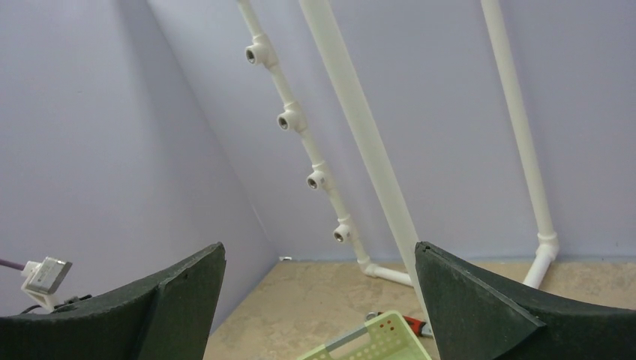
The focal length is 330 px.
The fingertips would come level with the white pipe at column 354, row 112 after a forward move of 18.2 cm.
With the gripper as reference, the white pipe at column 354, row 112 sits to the right.
